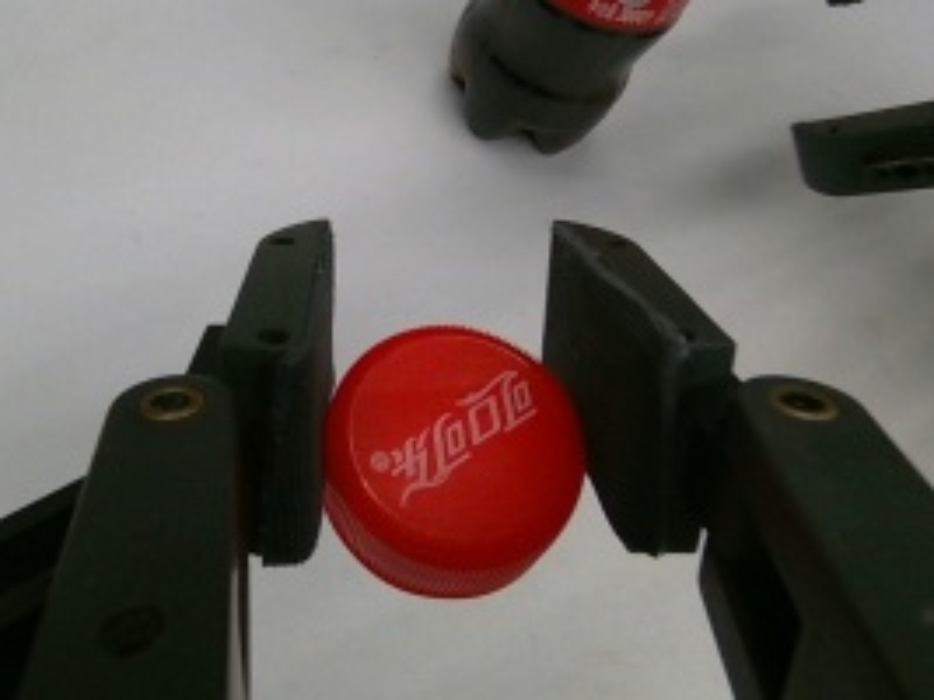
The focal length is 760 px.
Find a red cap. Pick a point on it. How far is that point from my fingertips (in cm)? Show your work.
Where the fingertips would meet: pixel (457, 323), depth ~ 11.2 cm
Red cap: pixel (453, 456), depth ~ 8.8 cm
Forward = object depth - fingertip depth = 8.8 - 11.2 = -2.4 cm
Right of the fingertips ~ -0.3 cm
Down from the fingertips ~ 1.4 cm
Total distance = sqrt(forward**2 + right**2 + down**2) = sqrt((-2.4)**2 + (-0.3)**2 + 1.4**2) = 2.8 cm
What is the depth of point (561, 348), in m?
0.105
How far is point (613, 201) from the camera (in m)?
0.276
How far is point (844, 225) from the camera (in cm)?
30.2
